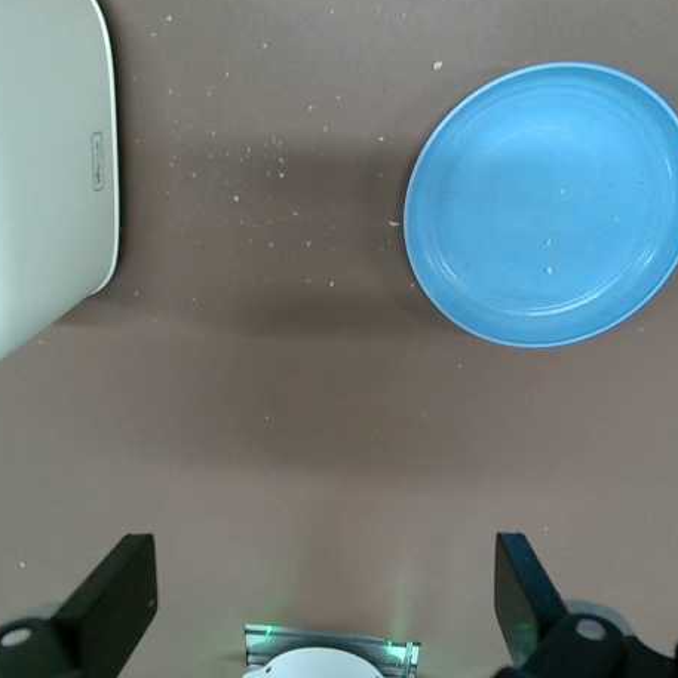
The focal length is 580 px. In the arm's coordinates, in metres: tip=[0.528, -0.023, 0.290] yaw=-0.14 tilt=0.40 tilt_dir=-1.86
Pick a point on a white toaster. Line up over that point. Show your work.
White toaster: pixel (0, 150)
Going straight down, the gripper lands at: (373, 227)
Gap right in the picture ~ -0.177 m
Gap up in the picture ~ 0.082 m
Picture right, in the arm's axes = (cos(yaw), sin(yaw)) = (cos(-0.14), sin(-0.14)) = (0.990, -0.140)
Picture up, in the arm's axes = (-sin(yaw), cos(yaw)) = (0.140, 0.990)
Move = gap right * picture right + gap up * picture up = -0.177 * (0.990, -0.140) + 0.082 * (0.140, 0.990) = (-0.164, 0.106) m
Goal = tip + move = (0.528, -0.023) + (-0.164, 0.106) = (0.364, 0.083) m
Length of the move = sqrt((-0.164)**2 + 0.106**2) = 0.195 m
Lined up to begin with (within 0.02 m)? 0.195 >= 0.02, so no
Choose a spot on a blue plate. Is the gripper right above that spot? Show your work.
Blue plate: pixel (552, 202)
Going straight down, the gripper lands at: (373, 227)
Gap right in the picture ~ 0.127 m
Gap up in the picture ~ 0.020 m
Picture right, in the arm's axes = (cos(yaw), sin(yaw)) = (cos(-0.14), sin(-0.14)) = (0.990, -0.140)
Picture up, in the arm's axes = (-sin(yaw), cos(yaw)) = (0.140, 0.990)
Move = gap right * picture right + gap up * picture up = 0.127 * (0.990, -0.140) + 0.020 * (0.140, 0.990) = (0.129, 0.002) m
Goal = tip + move = (0.528, -0.023) + (0.129, 0.002) = (0.657, -0.021) m
Length of the move = sqrt(0.129**2 + 0.002**2) = 0.129 m
Lined up (within 0.02 m)? 0.129 >= 0.02, so no
